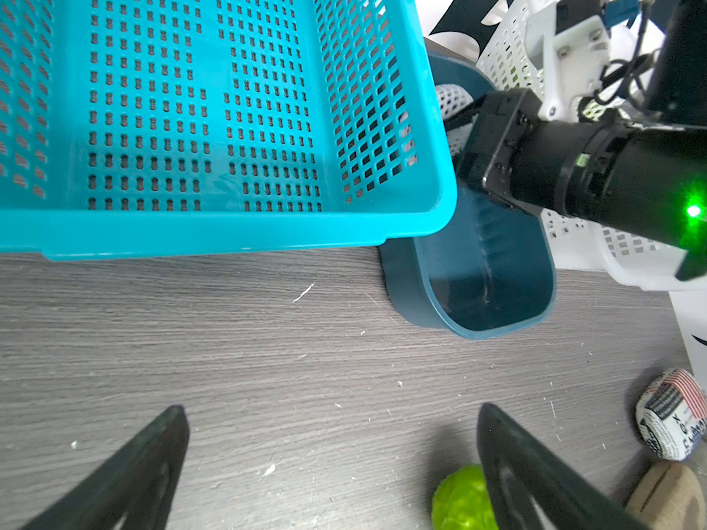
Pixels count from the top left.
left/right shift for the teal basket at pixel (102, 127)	Left 155 mm
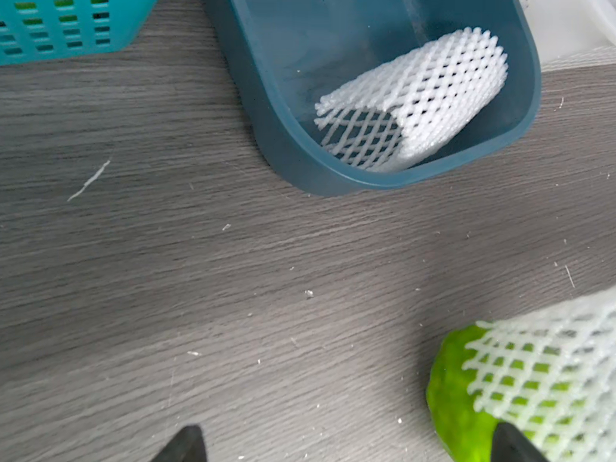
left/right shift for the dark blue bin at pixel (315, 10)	Left 14 mm
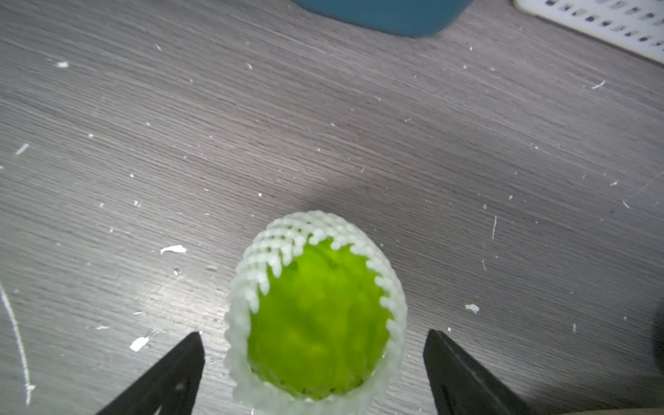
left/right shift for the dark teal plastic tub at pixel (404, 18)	Right 52 mm
